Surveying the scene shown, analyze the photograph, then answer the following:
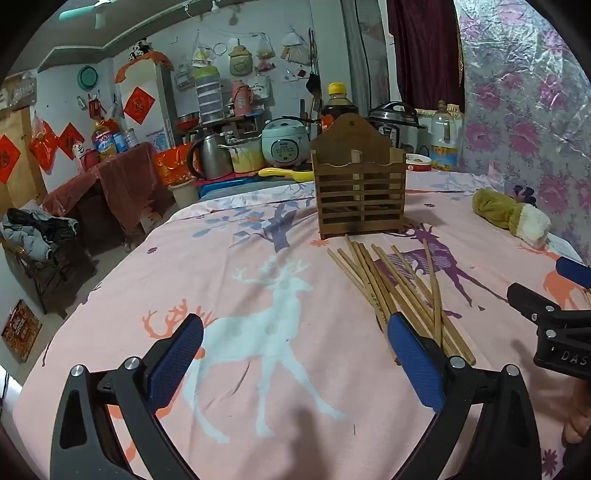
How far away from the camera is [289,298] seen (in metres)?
0.249

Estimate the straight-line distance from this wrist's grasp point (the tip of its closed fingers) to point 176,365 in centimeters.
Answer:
7.5

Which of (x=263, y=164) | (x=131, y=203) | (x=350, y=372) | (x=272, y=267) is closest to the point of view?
(x=350, y=372)

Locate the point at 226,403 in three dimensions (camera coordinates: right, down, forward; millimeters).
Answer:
(-55, 119, 143)

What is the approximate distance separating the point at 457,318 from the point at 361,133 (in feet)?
1.032

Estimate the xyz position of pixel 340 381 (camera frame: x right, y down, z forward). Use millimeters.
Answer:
(35, 102, 156)

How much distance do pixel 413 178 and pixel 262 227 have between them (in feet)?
1.629

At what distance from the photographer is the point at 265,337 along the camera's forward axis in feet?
0.670

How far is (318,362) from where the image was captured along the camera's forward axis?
175 mm

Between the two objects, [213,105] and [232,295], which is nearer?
[232,295]

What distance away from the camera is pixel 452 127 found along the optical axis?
23.52 inches

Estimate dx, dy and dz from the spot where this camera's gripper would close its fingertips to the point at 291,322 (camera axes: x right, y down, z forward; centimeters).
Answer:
(-0.5, 3.6, 8.7)

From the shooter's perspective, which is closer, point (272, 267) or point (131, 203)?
point (272, 267)

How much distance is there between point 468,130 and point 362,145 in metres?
0.599

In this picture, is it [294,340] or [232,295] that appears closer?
[294,340]

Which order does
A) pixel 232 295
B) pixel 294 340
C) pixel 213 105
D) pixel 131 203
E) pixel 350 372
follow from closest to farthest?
pixel 350 372 → pixel 294 340 → pixel 232 295 → pixel 131 203 → pixel 213 105

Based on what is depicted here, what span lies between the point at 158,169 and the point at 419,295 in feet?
7.214

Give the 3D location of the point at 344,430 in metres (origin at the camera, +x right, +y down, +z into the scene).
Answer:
(0.033, 0.124, 0.119)

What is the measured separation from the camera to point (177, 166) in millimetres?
1732

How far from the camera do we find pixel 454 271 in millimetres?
244

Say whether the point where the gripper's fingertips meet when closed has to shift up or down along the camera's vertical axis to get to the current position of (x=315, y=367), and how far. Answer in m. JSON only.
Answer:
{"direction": "down", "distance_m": 0.061}

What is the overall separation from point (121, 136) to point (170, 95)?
0.935 meters

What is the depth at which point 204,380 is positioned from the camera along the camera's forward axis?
0.162 m

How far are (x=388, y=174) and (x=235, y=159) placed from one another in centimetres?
84.2

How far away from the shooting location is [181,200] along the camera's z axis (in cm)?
184.4

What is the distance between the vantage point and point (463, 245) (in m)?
0.287

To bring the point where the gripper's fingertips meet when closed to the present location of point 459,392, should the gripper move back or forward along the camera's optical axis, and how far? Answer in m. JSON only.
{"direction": "back", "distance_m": 0.083}
